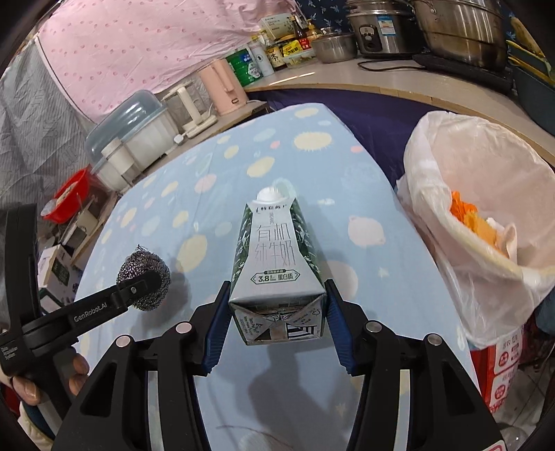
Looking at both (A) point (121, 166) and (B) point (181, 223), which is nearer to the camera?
(B) point (181, 223)

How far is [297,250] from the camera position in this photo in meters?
0.119

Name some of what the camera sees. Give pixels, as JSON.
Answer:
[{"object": "red basin", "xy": [68, 199]}, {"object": "white plastic bag", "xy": [486, 222]}]

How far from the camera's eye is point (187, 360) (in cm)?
6.0

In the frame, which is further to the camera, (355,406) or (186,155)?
(186,155)

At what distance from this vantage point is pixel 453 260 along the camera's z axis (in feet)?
0.462

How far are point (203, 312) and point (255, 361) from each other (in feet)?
0.308

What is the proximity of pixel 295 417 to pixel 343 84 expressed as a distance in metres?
0.561

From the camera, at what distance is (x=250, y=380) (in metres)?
0.140

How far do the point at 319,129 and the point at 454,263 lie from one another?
11.75 inches

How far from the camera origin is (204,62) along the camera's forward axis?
2.462 ft

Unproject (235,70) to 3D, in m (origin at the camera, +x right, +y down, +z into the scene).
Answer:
(-0.201, -0.744, 0.760)

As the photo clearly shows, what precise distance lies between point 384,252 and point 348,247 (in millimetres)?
33

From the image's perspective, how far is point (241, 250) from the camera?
12.7cm

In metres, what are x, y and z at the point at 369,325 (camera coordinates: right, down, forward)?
(0.036, 0.036, 0.074)

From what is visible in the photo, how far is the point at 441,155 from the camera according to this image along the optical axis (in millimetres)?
235

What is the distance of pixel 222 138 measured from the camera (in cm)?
45.3

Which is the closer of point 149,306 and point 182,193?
point 149,306
